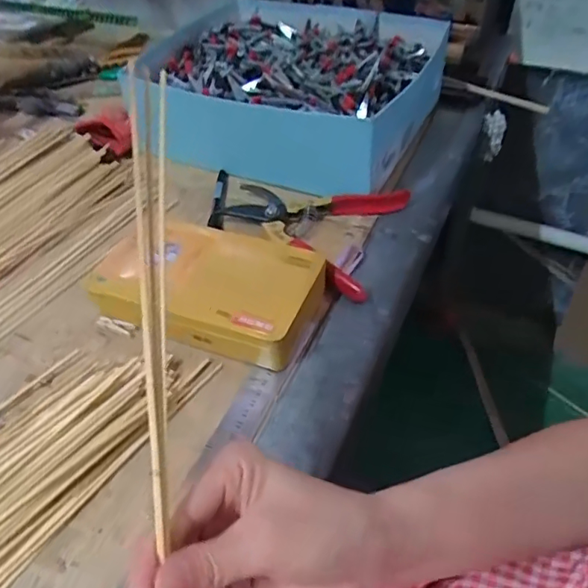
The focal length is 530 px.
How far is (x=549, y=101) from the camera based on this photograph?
924 mm

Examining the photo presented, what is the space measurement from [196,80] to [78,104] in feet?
0.818

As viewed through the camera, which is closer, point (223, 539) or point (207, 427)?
point (223, 539)

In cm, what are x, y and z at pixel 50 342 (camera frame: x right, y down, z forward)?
(-20.7, 4.2, 44.8)

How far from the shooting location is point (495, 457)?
333 mm

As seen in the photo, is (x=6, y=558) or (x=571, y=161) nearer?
(x=6, y=558)

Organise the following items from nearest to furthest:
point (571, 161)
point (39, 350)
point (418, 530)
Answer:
point (418, 530) → point (39, 350) → point (571, 161)

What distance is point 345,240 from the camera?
52.6cm

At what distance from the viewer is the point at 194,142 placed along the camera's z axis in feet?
1.951

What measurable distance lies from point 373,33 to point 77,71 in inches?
17.27

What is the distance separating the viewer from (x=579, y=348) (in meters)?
1.147

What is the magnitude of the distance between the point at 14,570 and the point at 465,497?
27.1 centimetres

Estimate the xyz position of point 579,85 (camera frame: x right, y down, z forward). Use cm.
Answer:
(51.9, -37.9, 95.9)

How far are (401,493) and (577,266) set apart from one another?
1069 millimetres

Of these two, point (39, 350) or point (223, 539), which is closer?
point (223, 539)

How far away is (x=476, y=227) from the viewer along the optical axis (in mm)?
1120

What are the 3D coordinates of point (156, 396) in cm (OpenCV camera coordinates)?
(-6.2, 4.6, 23.9)

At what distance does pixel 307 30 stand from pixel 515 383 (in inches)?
44.81

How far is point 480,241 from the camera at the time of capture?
116.2cm

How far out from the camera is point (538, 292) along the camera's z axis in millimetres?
1319

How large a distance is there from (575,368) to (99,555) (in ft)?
3.601

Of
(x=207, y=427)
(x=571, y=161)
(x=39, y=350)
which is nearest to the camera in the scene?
(x=207, y=427)

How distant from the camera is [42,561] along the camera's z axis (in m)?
0.326
